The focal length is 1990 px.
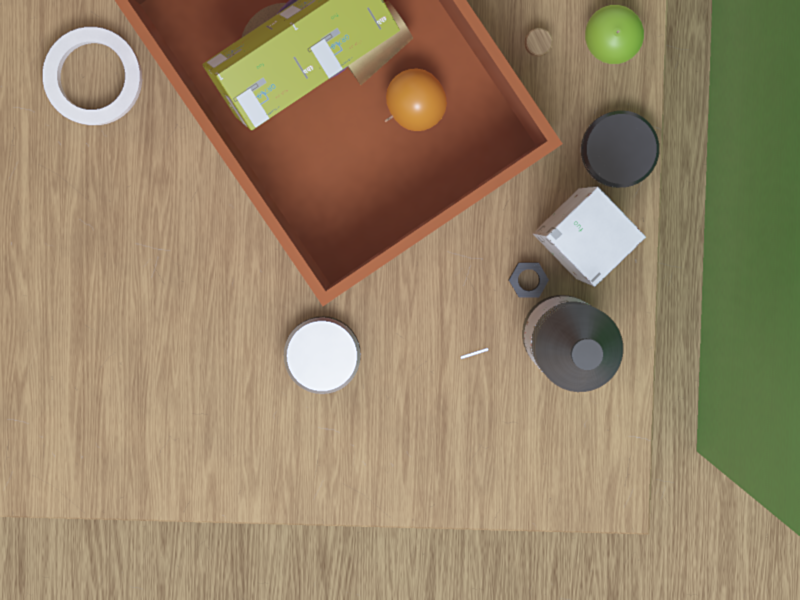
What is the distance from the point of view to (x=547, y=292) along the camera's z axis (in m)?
2.237

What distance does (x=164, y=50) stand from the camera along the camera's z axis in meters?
2.101

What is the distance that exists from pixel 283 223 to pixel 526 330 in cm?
29.0

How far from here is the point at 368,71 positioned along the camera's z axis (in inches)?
85.39

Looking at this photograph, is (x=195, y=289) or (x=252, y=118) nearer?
(x=252, y=118)

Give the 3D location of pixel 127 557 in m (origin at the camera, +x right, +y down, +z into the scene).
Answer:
(-0.429, 0.406, 3.138)

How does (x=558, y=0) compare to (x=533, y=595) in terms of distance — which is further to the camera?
(x=533, y=595)

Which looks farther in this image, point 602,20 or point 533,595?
point 533,595

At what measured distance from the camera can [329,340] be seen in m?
2.204

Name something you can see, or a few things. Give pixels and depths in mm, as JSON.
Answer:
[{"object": "can", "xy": [620, 149], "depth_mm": 2194}, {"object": "bottle", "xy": [572, 343], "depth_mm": 1951}]

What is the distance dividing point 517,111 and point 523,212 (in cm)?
12.3

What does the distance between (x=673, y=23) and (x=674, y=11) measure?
19 millimetres

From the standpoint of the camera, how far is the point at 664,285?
10.232ft

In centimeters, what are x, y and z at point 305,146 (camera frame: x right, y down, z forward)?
(-10.6, -17.2, 222.6)

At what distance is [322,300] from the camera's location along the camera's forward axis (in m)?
2.067

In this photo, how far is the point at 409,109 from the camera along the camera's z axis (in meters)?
2.159

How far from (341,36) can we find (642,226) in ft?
1.402

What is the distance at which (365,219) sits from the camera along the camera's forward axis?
7.315 feet
